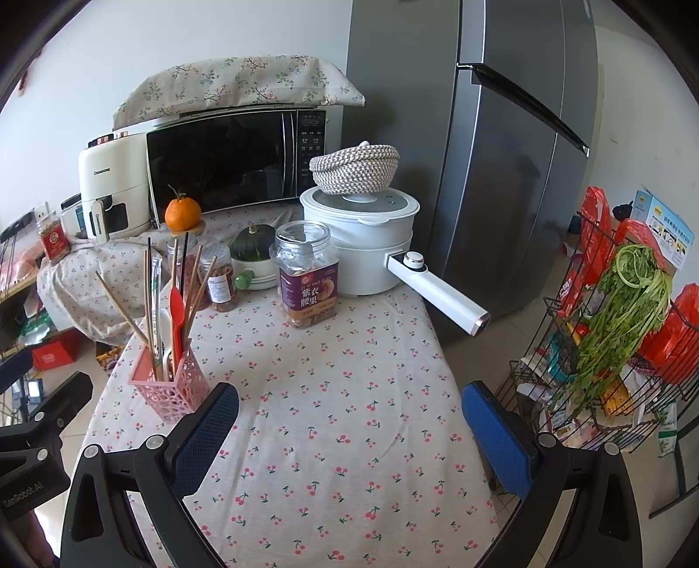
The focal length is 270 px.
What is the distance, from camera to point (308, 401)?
0.357m

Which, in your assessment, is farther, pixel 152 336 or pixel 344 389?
pixel 344 389

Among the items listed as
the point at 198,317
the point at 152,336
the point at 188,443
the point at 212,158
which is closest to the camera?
the point at 188,443

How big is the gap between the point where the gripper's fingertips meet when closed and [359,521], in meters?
0.221

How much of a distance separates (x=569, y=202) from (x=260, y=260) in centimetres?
111.6

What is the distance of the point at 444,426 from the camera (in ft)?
1.073

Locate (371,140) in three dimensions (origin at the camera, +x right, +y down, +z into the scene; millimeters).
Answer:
(60, -502, 698)

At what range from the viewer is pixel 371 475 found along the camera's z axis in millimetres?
276

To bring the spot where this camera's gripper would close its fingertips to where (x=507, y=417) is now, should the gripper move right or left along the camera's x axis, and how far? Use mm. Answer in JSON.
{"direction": "right", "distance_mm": 51}

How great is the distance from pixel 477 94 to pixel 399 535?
0.702 metres

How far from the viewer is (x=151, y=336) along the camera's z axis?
27.4 cm

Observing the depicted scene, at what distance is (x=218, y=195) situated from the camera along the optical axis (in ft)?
1.846

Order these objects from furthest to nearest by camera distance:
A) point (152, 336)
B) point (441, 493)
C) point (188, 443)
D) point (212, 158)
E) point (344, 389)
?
point (212, 158) > point (344, 389) > point (152, 336) > point (441, 493) > point (188, 443)

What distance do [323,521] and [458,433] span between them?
0.684ft

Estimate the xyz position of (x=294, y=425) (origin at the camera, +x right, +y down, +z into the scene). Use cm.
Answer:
(-7.5, 15.6, 32.4)

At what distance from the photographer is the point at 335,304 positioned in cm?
48.5

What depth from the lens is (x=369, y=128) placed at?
27.03 inches

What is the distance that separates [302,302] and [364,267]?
0.134 metres

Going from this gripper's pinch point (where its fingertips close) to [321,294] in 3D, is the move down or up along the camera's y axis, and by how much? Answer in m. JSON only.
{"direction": "up", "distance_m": 0.058}

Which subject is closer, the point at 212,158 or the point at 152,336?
the point at 152,336

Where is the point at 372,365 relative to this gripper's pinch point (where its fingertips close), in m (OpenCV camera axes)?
(0.032, 0.054, 0.286)

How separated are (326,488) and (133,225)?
0.756m

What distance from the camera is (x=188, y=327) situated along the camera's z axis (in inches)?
11.11

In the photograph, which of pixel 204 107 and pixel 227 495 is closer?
pixel 227 495

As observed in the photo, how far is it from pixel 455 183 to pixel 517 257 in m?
0.425

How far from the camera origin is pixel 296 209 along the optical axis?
71.8cm

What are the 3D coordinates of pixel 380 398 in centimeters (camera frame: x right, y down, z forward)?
(4.1, 13.0, 36.7)
